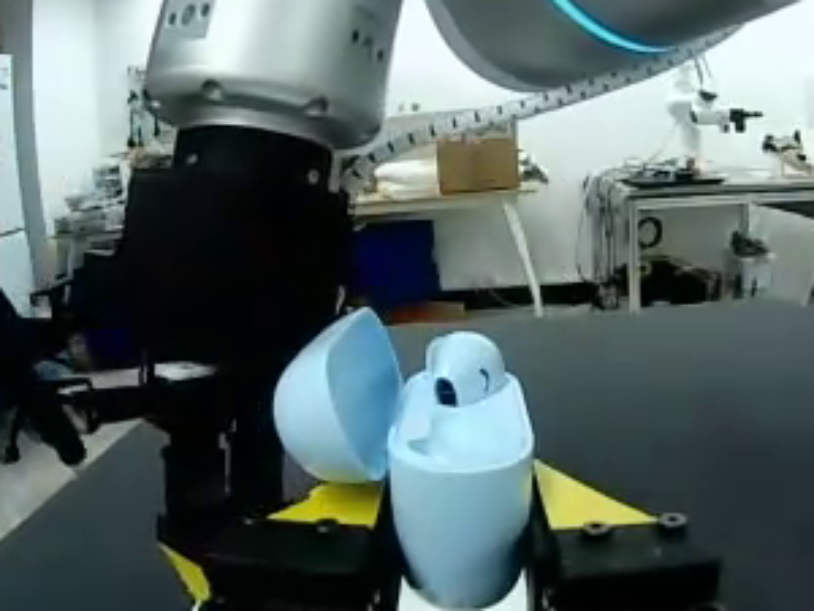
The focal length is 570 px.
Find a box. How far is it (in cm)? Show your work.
Position in the image: (476, 164)
Edge pixels: (437, 167), (517, 158)
Size in the image = sqrt((517 - 437)**2 + (167 - 158)**2) = 81 px
True size ~ 34.6 cm
Distance from the camera = focal length * true size / size in the image = 570 * 34.6 / 81 = 243.5 cm
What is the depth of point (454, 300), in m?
3.178
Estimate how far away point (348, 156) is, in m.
0.215
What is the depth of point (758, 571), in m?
0.226
